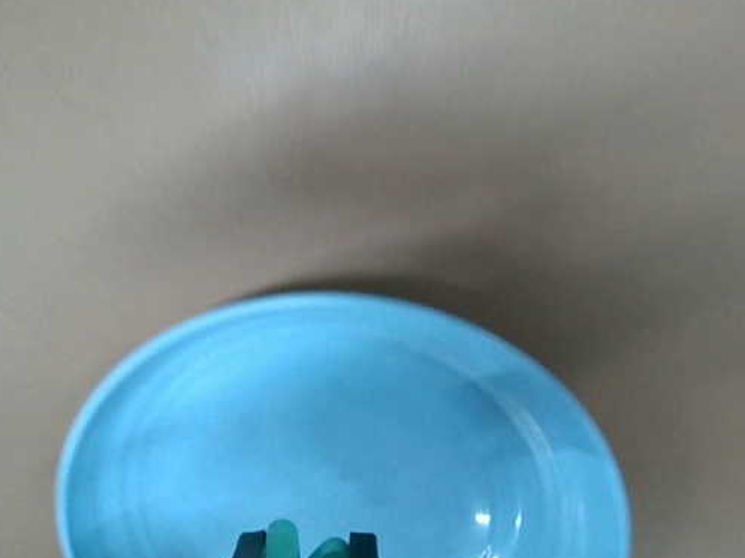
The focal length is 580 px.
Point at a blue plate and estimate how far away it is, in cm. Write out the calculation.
Pixel: (340, 415)
Edge pixels: (62, 450), (622, 486)
Size in pixels = √((622 - 62)² + (486 - 450)²) = 561 px
Actual size ≈ 18.1 cm
Depth = focal length · actual size / size in pixels = 580 · 18.1 / 561 = 18.7 cm
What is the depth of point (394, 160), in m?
0.174
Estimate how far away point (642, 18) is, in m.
0.156
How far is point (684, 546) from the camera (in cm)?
22.1
